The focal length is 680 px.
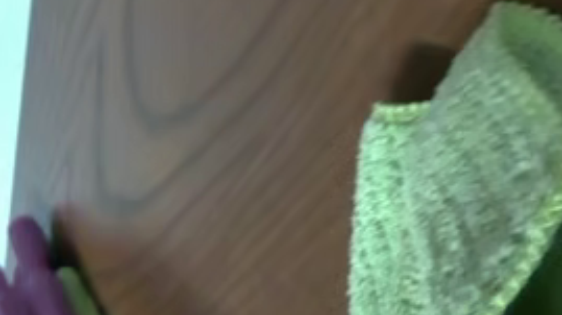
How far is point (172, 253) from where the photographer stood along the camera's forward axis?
319mm

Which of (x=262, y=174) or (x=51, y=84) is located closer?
(x=262, y=174)

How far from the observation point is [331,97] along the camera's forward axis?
7.48 inches

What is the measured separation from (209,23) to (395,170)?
0.358ft

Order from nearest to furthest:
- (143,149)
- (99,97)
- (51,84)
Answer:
(143,149)
(99,97)
(51,84)

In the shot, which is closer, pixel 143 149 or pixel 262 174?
pixel 262 174

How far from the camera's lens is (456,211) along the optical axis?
0.372 ft

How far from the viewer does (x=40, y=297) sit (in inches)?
17.54

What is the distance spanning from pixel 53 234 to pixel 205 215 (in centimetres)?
25.5

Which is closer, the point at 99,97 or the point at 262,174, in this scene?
the point at 262,174

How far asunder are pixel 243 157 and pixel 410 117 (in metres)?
0.106

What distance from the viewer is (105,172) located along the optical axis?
36.2 centimetres

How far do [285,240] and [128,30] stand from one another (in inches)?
4.49

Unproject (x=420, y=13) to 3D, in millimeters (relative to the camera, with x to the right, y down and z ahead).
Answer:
(32, -32, 155)

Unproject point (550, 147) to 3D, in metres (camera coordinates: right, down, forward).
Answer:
(0.040, -0.001, 0.099)

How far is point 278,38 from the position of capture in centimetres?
20.2

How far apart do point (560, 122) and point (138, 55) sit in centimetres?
21.1

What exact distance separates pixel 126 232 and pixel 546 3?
278 millimetres

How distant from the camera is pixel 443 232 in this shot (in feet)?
0.378

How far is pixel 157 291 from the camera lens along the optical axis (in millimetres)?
352

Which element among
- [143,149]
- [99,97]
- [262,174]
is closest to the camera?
[262,174]

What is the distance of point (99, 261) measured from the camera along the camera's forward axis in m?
0.420

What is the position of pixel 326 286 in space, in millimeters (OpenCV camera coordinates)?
(15, 42, 218)
